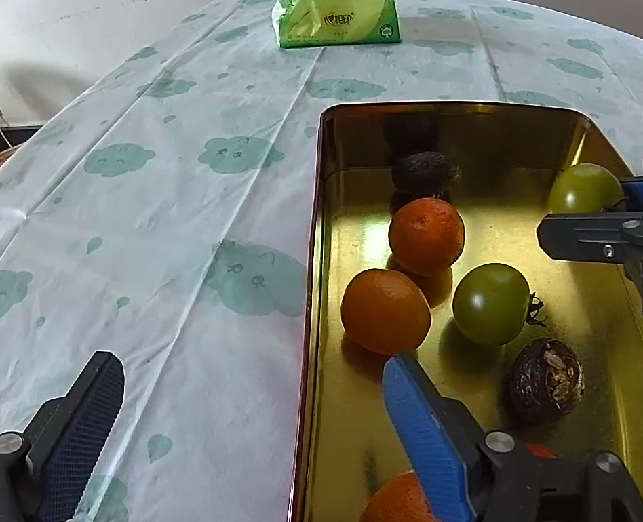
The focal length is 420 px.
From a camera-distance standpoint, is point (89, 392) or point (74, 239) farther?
point (74, 239)

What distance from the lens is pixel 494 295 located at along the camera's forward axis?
0.163 meters

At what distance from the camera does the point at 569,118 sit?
22.1cm

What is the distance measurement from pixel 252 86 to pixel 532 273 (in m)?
0.289

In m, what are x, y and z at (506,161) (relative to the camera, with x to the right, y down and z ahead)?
(0.126, -0.064, 0.255)

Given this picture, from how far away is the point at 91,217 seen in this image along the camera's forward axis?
0.260 metres

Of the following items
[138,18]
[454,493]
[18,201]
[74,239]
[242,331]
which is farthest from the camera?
[138,18]

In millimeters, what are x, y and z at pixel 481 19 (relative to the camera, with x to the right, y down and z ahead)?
(226, -314, 461)

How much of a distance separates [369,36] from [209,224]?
29.2cm

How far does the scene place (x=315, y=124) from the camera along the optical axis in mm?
308

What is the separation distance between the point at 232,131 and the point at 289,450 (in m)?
0.243

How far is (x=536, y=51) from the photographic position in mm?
394

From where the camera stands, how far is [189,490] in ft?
0.482

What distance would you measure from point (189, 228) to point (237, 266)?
4.6 centimetres

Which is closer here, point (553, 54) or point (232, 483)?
point (232, 483)

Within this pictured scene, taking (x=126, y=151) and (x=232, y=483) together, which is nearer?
(x=232, y=483)

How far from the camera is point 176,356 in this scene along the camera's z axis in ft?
0.619

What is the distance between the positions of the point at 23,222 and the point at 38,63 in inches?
55.49

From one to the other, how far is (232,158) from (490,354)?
212 millimetres

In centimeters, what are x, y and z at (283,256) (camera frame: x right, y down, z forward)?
(-2.1, -0.2, 22.5)

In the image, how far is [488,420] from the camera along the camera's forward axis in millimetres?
160

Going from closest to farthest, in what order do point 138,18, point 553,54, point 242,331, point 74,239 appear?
point 242,331, point 74,239, point 553,54, point 138,18

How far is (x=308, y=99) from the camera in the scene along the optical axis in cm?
33.4
